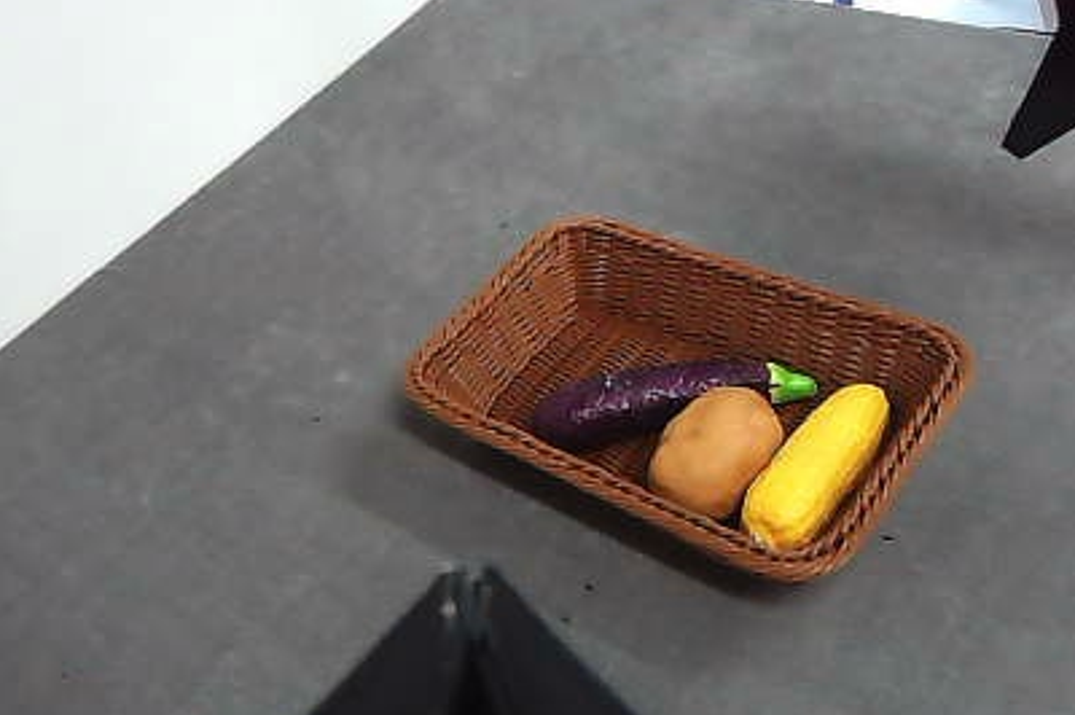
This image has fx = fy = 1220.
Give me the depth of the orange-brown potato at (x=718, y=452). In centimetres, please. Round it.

66 cm

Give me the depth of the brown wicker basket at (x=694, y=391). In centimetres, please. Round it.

71 cm

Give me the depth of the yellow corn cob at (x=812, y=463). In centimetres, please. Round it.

64 cm

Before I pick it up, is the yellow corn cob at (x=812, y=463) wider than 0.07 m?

no

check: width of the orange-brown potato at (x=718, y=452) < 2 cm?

no

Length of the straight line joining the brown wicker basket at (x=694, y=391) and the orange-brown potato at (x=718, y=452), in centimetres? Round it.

6 cm

